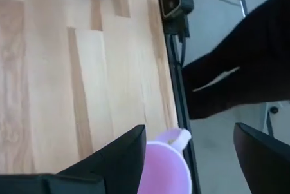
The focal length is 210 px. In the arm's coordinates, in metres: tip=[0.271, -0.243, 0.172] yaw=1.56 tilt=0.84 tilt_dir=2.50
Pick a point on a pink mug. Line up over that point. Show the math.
Pink mug: at (164, 176)
Spot straight below the gripper: (98, 149)
Error right in the picture: about 0.058 m
Error up in the picture: about -0.029 m
Picture right, in the arm's axes = (cos(yaw), sin(yaw)) = (cos(1.56), sin(1.56)) = (0.011, 1.000)
Picture up, in the arm's axes = (-sin(yaw), cos(yaw)) = (-1.000, 0.011)
Move = error right * picture right + error up * picture up = 0.058 * (0.011, 1.000) + (-0.029) * (-1.000, 0.011) = (0.030, 0.058) m
Goal = tip + move = (0.271, -0.243) + (0.030, 0.058) = (0.301, -0.185) m
Length of the move = sqrt(0.030^2 + 0.058^2) = 0.065 m
Lined up to begin with (within 0.02 m)? 0.065 >= 0.02, so no
